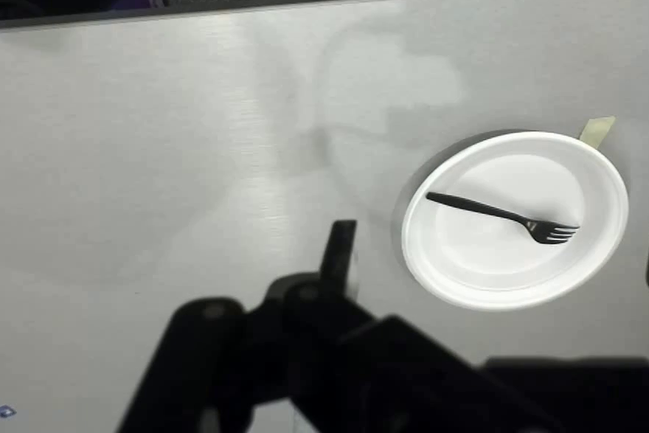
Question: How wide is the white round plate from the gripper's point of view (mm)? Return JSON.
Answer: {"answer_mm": 222}

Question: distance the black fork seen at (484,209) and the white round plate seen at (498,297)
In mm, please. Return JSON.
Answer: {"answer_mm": 125}

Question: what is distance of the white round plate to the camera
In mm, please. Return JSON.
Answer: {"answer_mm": 595}

